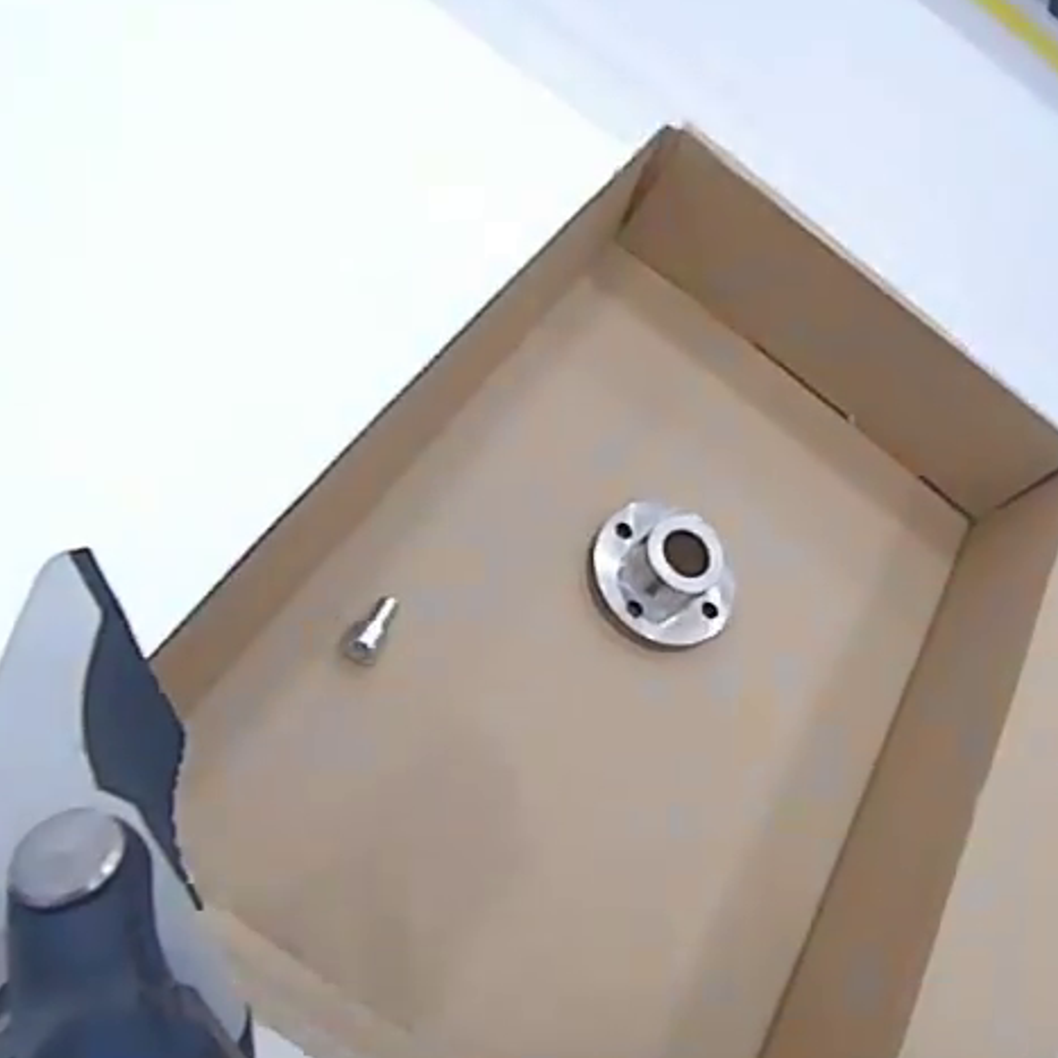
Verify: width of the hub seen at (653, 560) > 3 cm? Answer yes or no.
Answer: yes
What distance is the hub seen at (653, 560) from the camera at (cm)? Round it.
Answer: ~36 cm
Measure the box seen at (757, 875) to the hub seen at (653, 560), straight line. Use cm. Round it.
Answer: ~10 cm
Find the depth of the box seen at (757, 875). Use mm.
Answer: ~345 mm
